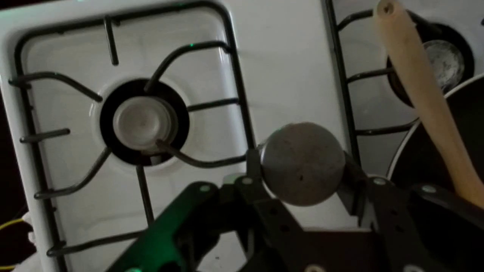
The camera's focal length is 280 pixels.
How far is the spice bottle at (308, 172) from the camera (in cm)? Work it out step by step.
Physical size ≈ 4.3 cm
Edge pixels: (281, 127), (325, 200)
Apparent size = √((325 - 281)² + (200 - 127)²) = 85 px
Depth = focal length × physical size / apparent size = 280 × 4.3 / 85 = 14.2 cm
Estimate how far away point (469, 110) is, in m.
0.241
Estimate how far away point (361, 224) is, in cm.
12.2
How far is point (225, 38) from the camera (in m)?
0.303
